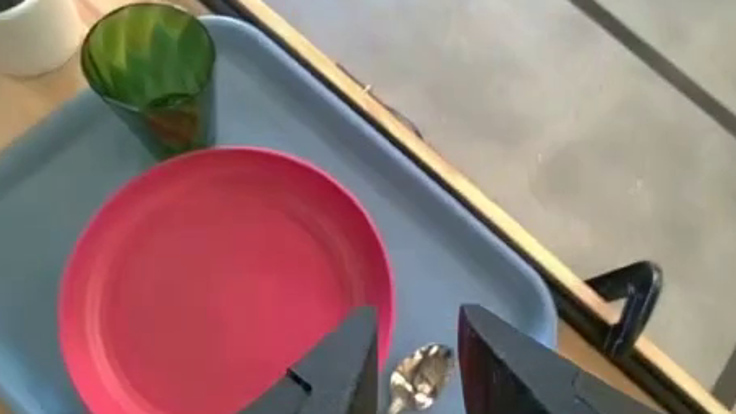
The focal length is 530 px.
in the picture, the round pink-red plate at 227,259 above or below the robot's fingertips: above
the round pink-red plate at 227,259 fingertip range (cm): 35.7
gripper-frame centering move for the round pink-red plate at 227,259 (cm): left by 13.1, down by 11.8
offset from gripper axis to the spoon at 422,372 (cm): right by 3.1, down by 19.9
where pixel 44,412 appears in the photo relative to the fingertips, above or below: below
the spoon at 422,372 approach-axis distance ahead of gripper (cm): 26.8
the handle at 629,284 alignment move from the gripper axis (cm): right by 22.7, down by 15.8
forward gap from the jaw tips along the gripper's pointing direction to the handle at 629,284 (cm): 34.6
